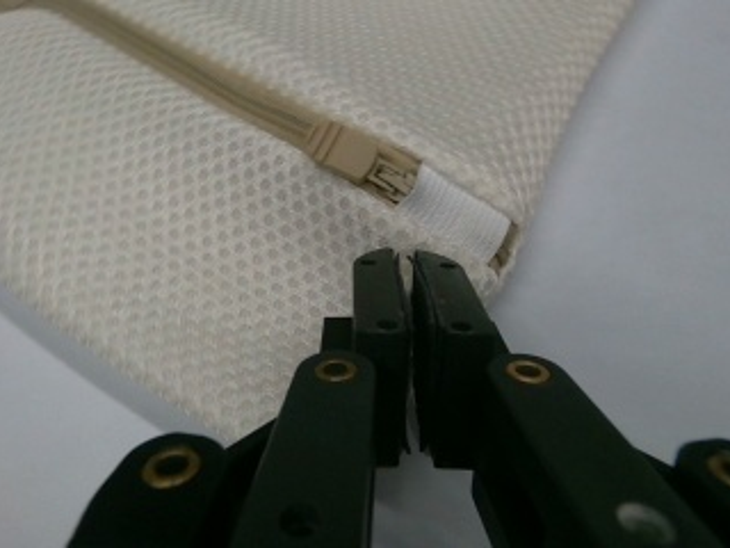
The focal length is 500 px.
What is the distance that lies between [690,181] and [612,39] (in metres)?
0.068

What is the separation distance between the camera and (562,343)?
0.138 m

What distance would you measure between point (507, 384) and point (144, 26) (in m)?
0.166

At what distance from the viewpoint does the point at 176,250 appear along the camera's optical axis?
0.131 m

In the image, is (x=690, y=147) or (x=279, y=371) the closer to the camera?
(x=279, y=371)

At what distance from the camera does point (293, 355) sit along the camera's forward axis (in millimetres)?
116

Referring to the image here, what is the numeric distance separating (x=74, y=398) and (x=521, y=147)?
14.8 centimetres

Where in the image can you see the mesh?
(163,229)

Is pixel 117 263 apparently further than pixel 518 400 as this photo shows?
Yes

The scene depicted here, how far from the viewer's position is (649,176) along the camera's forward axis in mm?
162

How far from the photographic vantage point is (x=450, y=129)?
0.147 m

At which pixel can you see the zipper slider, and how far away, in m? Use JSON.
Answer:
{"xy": [379, 170], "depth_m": 0.131}

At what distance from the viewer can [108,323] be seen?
0.122 m

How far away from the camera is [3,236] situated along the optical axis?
0.436 feet

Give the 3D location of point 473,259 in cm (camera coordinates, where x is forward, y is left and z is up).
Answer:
(13.2, -2.9, 0.4)

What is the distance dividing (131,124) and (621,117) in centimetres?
16.3

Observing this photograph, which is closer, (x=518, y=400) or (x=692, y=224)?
(x=518, y=400)

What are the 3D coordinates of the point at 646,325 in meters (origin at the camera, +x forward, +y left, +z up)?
(0.140, -0.080, -0.015)

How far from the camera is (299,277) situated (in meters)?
0.127
